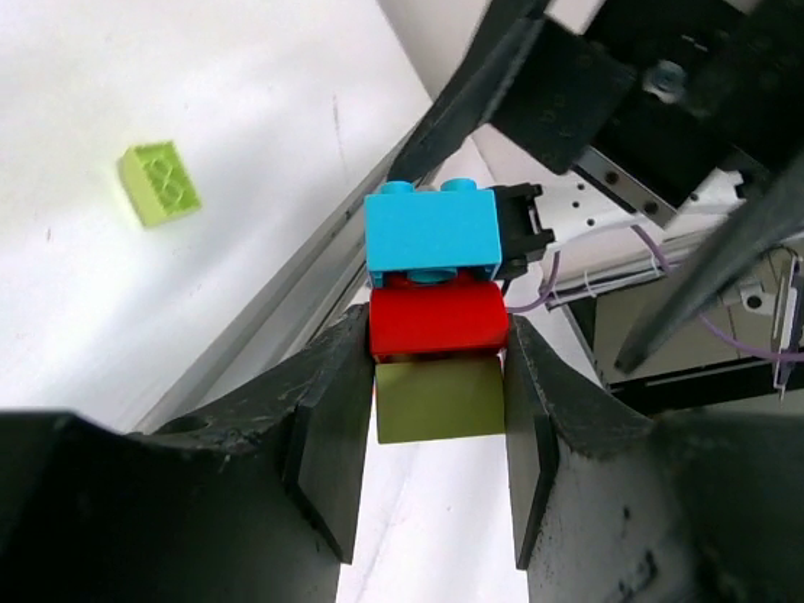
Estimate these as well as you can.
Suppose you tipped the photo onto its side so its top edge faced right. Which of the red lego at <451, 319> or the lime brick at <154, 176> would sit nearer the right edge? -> The lime brick.
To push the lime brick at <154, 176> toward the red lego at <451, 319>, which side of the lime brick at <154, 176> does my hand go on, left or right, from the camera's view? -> Left.
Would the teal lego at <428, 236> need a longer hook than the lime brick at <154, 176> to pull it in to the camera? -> No.
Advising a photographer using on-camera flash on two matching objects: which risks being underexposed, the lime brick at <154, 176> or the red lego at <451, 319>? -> The lime brick.
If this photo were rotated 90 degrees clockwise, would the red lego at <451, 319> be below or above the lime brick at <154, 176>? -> Below.
